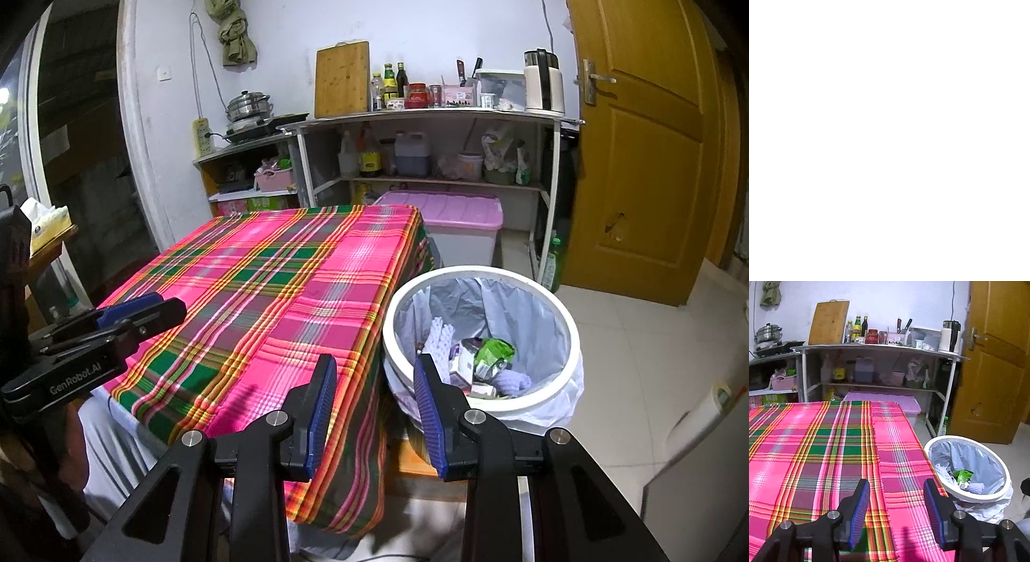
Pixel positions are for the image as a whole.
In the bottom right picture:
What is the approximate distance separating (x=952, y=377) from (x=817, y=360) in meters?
1.05

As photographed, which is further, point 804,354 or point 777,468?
point 804,354

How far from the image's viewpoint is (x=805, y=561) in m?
0.12

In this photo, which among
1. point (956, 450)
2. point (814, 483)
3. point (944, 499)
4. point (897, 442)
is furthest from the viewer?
point (956, 450)

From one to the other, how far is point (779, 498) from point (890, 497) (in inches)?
7.12

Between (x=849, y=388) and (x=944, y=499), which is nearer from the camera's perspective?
(x=944, y=499)

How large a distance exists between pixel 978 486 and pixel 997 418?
47.62 inches

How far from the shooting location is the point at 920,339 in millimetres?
1133

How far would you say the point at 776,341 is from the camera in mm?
1174

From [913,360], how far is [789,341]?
938 mm

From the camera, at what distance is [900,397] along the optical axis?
4.239 ft

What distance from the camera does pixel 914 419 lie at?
3.626 feet

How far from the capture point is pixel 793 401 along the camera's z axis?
1133 millimetres

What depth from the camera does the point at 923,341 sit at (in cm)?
98.0

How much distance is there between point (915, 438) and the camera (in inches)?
15.60

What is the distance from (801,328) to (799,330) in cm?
3.3

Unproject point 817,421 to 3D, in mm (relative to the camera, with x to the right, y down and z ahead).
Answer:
(-203, -3, 436)

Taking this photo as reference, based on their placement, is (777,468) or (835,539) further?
(777,468)

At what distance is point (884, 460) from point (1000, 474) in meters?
0.32

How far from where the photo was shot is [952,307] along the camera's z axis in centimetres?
118.8

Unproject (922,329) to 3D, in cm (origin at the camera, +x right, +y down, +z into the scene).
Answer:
(23.7, -70.6, 108.8)

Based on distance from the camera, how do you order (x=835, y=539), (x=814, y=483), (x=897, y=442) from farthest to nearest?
(x=897, y=442)
(x=814, y=483)
(x=835, y=539)

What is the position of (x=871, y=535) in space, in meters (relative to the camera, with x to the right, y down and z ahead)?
(-0.024, 0.140, 0.169)
